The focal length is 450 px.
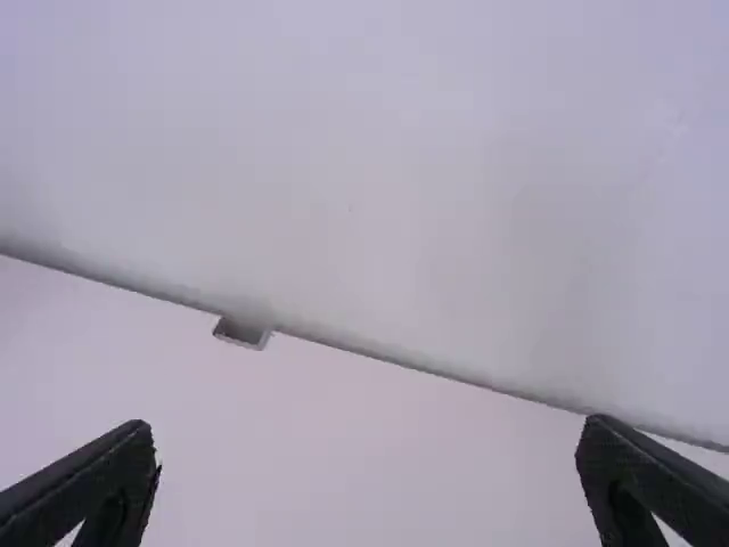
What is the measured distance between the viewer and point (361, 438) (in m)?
0.465

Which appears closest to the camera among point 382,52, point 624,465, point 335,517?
point 624,465

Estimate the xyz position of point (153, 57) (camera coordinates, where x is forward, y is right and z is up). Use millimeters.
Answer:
(352, -169, 176)

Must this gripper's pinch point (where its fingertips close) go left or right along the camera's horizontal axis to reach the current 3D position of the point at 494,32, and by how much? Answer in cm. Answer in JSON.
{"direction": "right", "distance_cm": 8.1}

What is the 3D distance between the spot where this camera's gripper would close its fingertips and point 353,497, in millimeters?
373

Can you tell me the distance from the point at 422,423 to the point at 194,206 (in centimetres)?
33.1

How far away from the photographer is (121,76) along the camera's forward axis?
1.220 feet

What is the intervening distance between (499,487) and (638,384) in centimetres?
18.8

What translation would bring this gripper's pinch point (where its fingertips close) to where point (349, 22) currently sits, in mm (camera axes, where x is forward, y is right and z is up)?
(203, -12, 207)

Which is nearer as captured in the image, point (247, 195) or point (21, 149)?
point (247, 195)

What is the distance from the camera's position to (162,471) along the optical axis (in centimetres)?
42.0

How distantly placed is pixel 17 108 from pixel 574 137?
49.8 centimetres

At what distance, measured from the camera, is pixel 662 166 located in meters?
0.312

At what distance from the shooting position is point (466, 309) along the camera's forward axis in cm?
46.2

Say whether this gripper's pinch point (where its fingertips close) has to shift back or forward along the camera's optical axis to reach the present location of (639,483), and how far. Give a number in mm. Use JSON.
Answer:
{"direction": "back", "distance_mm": 21}

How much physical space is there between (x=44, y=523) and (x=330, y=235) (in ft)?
1.250

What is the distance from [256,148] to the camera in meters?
0.387

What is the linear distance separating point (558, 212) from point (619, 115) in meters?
0.084

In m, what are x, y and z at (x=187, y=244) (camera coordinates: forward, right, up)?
(0.499, -0.200, 0.039)

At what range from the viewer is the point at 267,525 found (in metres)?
0.400

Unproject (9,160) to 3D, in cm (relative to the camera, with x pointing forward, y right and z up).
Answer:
(47.7, -38.4, 12.8)

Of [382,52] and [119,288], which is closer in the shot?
[382,52]

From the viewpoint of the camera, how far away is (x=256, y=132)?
376 millimetres

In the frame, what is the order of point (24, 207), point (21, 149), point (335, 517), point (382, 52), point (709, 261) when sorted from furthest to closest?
point (24, 207), point (21, 149), point (335, 517), point (709, 261), point (382, 52)

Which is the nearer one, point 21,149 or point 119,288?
point 21,149

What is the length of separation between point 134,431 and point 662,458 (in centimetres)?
9.4

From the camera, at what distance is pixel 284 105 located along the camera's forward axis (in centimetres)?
35.2
